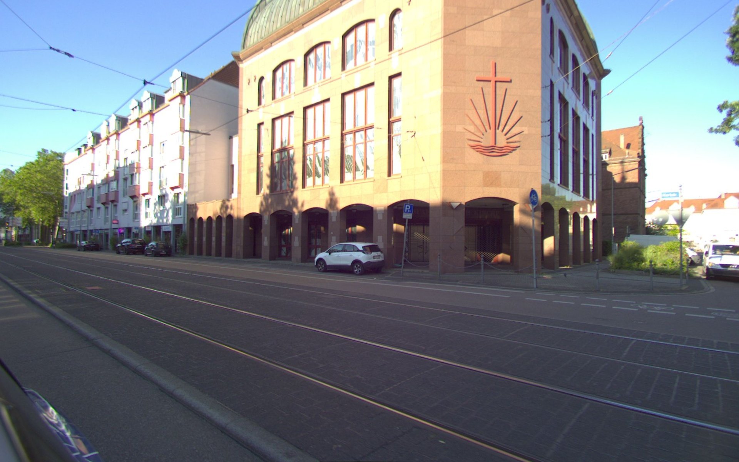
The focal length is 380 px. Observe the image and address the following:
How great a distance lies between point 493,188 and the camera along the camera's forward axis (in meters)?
18.4

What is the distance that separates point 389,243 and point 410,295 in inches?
247

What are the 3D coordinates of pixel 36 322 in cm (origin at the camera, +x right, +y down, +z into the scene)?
(-688, 191, 808)

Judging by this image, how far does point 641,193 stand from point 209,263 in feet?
230

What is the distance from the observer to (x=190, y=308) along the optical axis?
1006 cm

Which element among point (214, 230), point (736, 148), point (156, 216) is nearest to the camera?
point (736, 148)

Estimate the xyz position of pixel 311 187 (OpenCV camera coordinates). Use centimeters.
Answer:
(-346, -271, 2544)

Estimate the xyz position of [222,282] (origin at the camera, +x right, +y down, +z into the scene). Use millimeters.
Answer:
(-6932, 2507, 18795)

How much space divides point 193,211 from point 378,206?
23.0 meters

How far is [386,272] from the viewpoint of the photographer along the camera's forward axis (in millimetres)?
20699

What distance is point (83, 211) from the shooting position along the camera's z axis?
64.9m

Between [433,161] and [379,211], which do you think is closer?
[433,161]

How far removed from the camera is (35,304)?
10.4 metres

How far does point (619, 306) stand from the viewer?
12.3m

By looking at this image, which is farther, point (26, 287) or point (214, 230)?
point (214, 230)

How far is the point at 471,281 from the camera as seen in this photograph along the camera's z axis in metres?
18.9

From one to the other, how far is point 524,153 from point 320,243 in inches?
618

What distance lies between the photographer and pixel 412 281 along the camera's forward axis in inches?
758

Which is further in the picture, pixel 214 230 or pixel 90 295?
pixel 214 230

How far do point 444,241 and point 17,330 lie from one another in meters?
15.1

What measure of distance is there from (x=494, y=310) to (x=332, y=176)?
15.2 metres

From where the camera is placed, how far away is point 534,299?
529 inches

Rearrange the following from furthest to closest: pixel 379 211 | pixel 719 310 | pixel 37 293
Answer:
pixel 379 211 → pixel 37 293 → pixel 719 310
